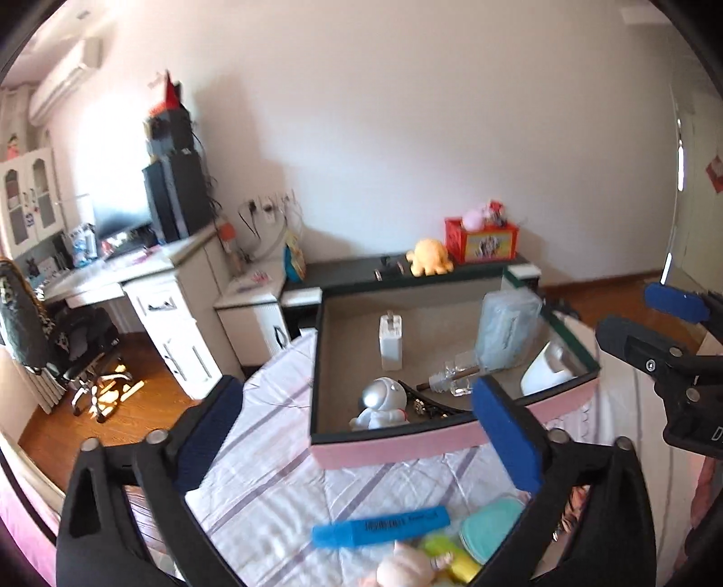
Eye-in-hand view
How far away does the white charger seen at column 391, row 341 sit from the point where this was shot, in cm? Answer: The white charger seen at column 391, row 341 sits about 28.6 centimeters away.
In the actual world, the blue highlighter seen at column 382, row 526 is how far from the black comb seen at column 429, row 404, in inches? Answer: Just about 5.0 inches.
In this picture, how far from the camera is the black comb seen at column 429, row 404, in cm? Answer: Approximately 24.7 centimeters.
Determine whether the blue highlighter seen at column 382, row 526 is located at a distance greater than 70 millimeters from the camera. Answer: Yes
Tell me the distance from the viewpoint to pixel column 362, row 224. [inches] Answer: It's about 52.8 inches away.
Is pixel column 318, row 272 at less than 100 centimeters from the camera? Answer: No
